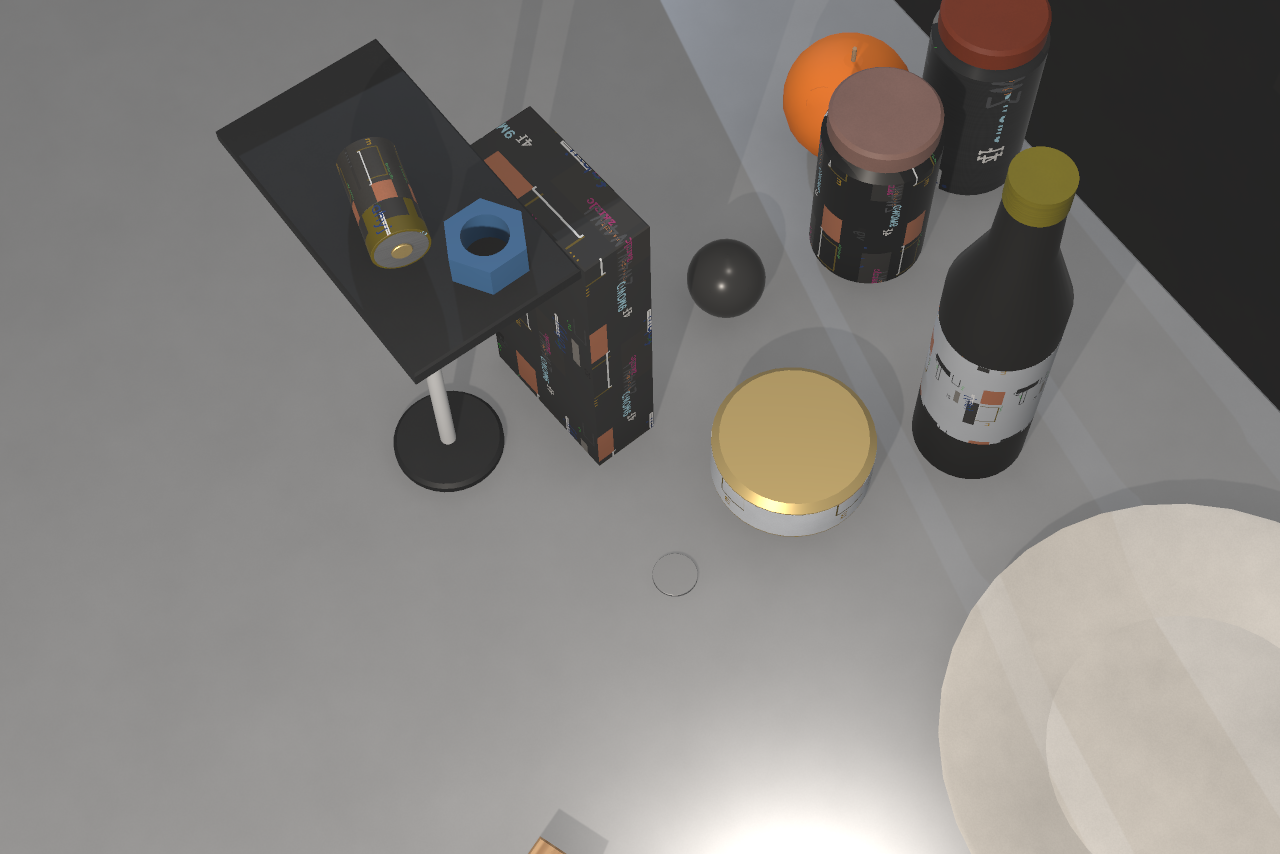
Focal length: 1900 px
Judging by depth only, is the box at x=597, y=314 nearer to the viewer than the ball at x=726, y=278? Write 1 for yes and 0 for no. 1
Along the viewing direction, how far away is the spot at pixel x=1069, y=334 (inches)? 40.7 in.
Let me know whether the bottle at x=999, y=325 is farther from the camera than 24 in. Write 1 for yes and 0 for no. 1
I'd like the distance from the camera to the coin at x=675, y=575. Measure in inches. 38.1 in.
